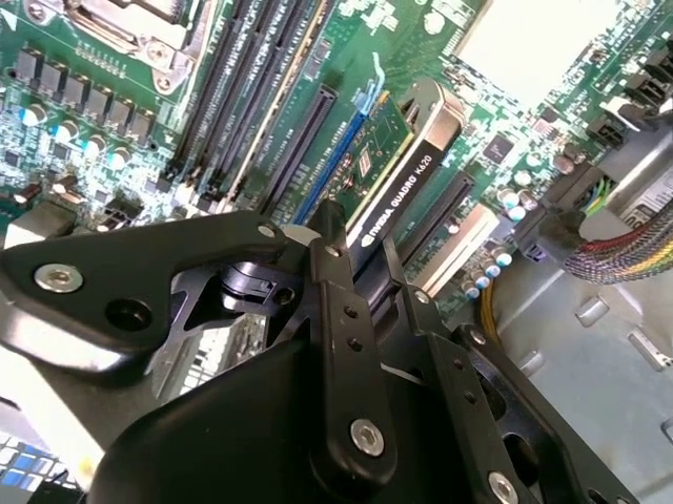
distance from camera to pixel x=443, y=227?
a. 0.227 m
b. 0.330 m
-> a. 0.227 m
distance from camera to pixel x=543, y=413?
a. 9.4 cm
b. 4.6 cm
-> a. 9.4 cm
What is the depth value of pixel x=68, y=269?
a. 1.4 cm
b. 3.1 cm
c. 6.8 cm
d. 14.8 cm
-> c. 6.8 cm
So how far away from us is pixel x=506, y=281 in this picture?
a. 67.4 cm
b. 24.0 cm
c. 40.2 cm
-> b. 24.0 cm
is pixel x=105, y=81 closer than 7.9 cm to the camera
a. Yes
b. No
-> b. No
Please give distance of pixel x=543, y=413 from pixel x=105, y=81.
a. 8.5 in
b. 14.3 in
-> a. 8.5 in
